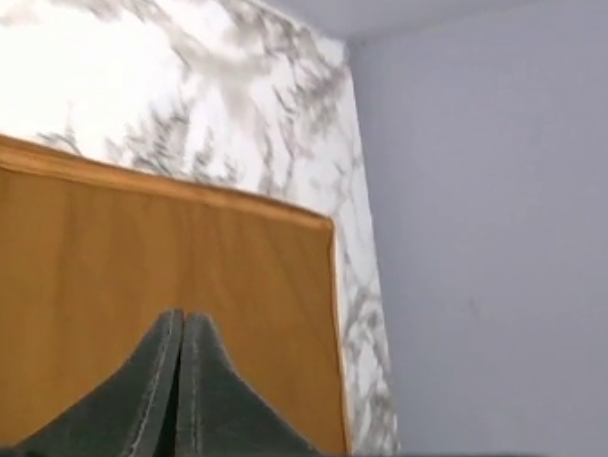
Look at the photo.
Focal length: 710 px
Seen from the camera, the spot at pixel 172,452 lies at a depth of 0.078 meters.
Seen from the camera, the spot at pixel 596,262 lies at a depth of 0.630 meters.
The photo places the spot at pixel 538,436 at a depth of 0.651 meters.
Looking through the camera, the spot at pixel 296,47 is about 0.520 meters away.
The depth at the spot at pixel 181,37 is 0.359 meters.
